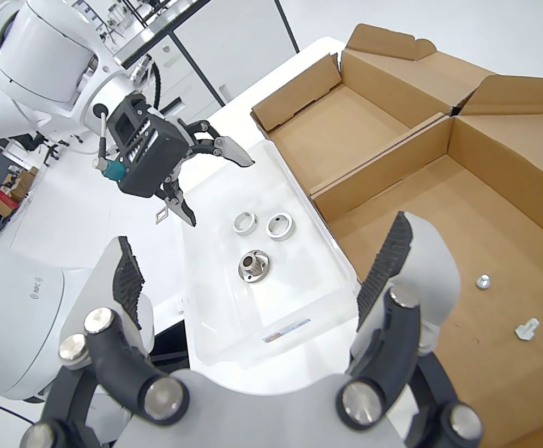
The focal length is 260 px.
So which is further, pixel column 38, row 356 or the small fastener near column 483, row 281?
Pixel column 38, row 356.
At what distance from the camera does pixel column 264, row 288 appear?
407 mm.
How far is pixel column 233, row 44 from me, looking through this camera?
938 mm.
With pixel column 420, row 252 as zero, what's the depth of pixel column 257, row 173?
405 mm.
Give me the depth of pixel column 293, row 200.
469 mm.
